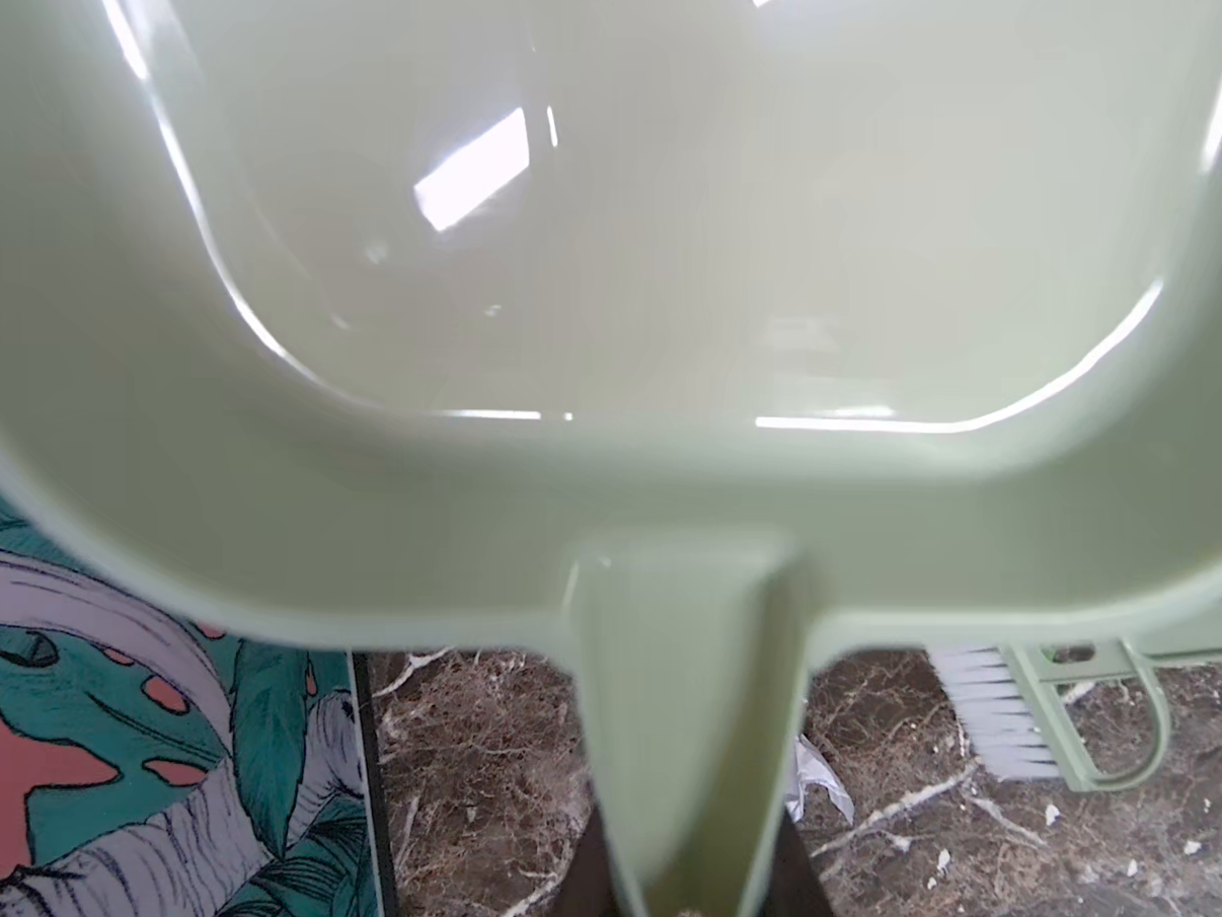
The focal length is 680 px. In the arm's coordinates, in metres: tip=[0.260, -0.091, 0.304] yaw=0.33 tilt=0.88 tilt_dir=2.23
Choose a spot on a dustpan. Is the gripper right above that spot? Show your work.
Dustpan: at (685, 274)
Spot straight below the gripper: (888, 746)
Error right in the image: about 0.017 m, ignoring height (the point only appears left of the landing spot because of the viewpoint)
Error up in the image: about 0.056 m
Image right, in the arm's axes = (cos(yaw), sin(yaw)) = (cos(0.33), sin(0.33)) = (0.946, 0.324)
Image up, in the arm's axes = (-sin(yaw), cos(yaw)) = (-0.324, 0.946)
Move = error right * image right + error up * image up = 0.017 * (0.946, 0.324) + 0.056 * (-0.324, 0.946) = (-0.002, 0.058) m
Target = tip + move = (0.260, -0.091) + (-0.002, 0.058) = (0.258, -0.033) m
Length of the move = sqrt((-0.002)^2 + 0.058^2) = 0.058 m
Lined up (within 0.02 m)? 0.058 >= 0.02, so no
